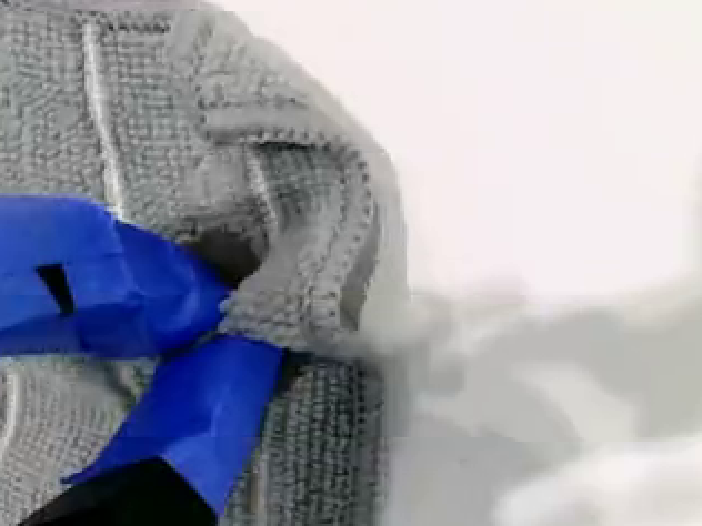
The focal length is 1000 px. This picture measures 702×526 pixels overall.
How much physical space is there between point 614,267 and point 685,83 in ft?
0.081

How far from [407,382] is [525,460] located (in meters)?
0.020

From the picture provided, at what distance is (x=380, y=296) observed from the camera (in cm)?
13.7

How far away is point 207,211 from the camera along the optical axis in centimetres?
14.4

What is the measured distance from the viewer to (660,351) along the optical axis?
0.128 meters

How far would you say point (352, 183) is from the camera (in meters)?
0.131

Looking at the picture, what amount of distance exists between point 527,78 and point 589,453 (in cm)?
5.3

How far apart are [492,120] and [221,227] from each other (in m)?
0.044

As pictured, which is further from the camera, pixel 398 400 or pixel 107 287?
pixel 398 400

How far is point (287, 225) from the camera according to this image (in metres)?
0.139

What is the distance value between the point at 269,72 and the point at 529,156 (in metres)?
0.034

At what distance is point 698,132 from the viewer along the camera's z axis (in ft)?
0.376

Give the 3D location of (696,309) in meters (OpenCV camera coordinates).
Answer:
(0.042, 0.006, 0.124)

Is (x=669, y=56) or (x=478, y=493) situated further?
(x=478, y=493)

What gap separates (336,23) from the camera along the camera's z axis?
0.121 m

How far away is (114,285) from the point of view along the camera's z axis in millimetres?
112

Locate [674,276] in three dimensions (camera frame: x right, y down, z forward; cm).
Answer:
(3.9, 0.2, 12.3)

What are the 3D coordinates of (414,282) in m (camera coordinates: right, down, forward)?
(0.008, 0.003, 0.134)

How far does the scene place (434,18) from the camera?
0.117 metres

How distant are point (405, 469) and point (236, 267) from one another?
39 millimetres

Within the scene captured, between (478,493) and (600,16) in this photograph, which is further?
(478,493)
